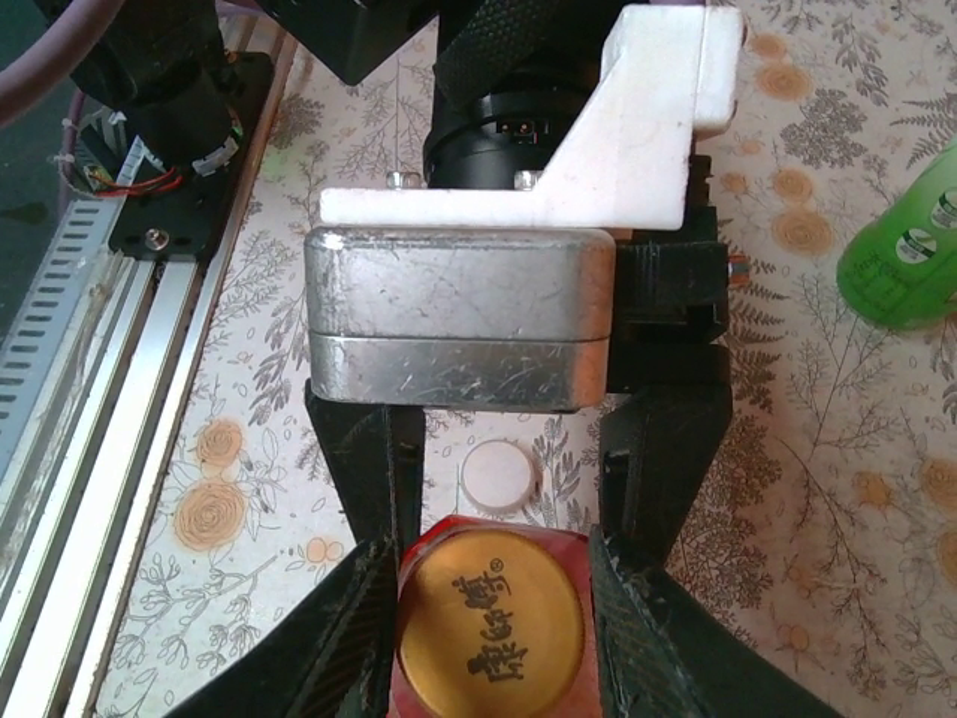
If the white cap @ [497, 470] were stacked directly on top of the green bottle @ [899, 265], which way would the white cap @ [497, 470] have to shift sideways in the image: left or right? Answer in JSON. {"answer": "right"}
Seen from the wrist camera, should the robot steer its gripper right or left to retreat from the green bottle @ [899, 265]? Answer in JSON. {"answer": "left"}
